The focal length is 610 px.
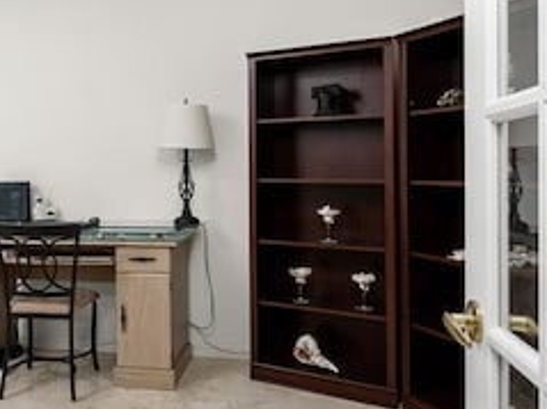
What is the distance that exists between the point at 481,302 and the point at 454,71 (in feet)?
8.23

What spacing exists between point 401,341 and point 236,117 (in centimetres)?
164

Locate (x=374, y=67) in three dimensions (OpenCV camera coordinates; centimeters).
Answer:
(55, -80, 358)

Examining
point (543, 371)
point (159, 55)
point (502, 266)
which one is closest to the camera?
point (543, 371)

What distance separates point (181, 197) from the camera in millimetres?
3918

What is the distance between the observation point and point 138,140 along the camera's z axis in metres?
3.93

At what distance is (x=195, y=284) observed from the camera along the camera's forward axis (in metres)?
3.96

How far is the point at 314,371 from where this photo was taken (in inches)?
139

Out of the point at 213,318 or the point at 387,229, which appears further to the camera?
the point at 213,318

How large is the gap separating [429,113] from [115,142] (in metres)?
2.00

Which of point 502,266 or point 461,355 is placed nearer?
point 502,266

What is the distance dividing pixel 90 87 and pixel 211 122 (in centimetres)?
86

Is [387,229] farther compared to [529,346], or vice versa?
[387,229]

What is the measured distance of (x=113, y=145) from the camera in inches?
155

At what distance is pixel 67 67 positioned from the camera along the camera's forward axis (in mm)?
3914

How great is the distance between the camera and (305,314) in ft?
12.3

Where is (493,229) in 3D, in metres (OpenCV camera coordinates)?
(0.31, 0.03, 0.95)

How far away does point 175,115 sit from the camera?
3620mm

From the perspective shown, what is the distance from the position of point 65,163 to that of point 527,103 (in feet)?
11.8

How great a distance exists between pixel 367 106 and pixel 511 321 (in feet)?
9.23

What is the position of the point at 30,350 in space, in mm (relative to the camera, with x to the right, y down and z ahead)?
(-1386, 818, 3359)

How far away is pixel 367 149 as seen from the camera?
11.9 feet

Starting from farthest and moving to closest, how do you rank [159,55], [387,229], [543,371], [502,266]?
[159,55] > [387,229] > [502,266] > [543,371]
